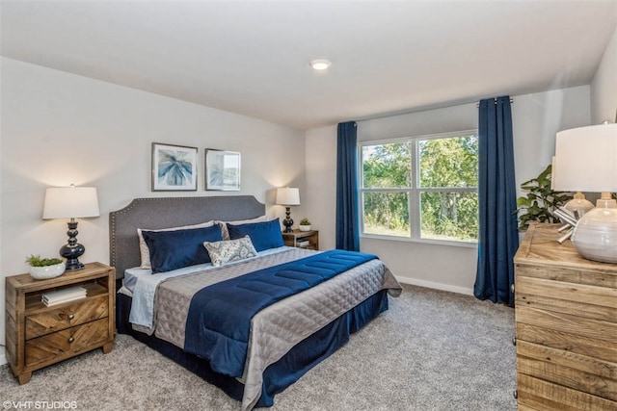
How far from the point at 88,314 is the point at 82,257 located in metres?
0.62

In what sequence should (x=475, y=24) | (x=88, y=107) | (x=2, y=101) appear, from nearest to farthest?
(x=475, y=24) → (x=2, y=101) → (x=88, y=107)

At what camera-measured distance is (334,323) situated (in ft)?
8.57

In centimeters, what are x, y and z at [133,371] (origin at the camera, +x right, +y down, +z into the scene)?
(-131, 124, 236)

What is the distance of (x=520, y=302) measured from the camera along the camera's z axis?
1289 millimetres

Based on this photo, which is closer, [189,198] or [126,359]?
[126,359]

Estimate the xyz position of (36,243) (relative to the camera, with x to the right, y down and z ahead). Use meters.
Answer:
(-2.25, 0.31, 2.60)

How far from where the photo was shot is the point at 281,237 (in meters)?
4.09

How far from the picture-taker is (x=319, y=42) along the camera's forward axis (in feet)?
7.35

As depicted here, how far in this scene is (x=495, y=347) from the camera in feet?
8.64

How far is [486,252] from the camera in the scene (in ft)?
12.3

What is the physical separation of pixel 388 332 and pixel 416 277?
1.65m

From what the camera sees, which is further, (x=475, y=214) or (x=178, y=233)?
(x=475, y=214)

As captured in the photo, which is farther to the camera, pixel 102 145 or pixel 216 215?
pixel 216 215

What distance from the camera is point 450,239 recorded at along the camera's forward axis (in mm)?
4145

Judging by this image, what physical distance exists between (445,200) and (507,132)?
42.0 inches

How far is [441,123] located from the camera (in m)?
4.09

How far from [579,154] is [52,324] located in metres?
3.32

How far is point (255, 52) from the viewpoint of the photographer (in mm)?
2389

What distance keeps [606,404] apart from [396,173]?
11.8 feet

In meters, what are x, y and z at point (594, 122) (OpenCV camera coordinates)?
(2.77, -0.80, 3.06)

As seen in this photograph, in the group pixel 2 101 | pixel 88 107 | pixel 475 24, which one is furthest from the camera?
pixel 88 107

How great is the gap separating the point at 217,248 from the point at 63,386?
4.93 ft
